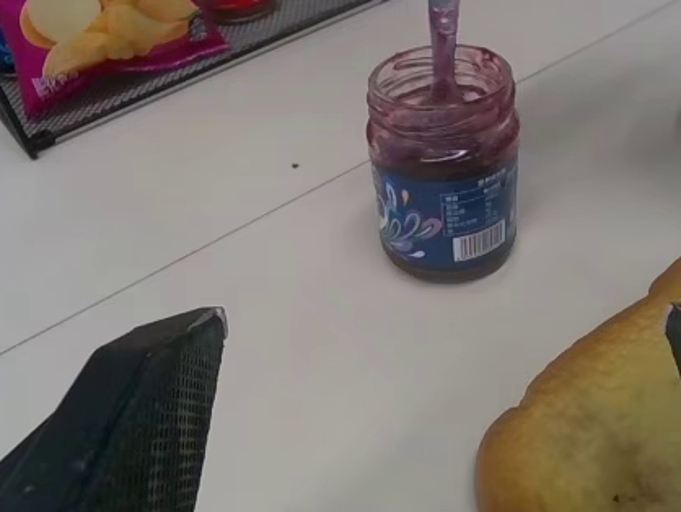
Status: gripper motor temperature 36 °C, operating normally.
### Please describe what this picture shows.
The picture shows a white table holding an open jar of dark purple spread with a utensil standing in it, a piece of golden-brown bread, and a mesh tray with a brightly coloured snack packet, with dark gripper fingers at the edges.

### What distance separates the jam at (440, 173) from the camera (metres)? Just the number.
0.226

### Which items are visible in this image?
The visible items include an open jar with a utensil in it, a piece of bread, a snack packet on a black mesh tray, and dark gripper fingers.

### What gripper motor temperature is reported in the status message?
36 °C

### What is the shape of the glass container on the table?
The glass container is roughly cylindrical.

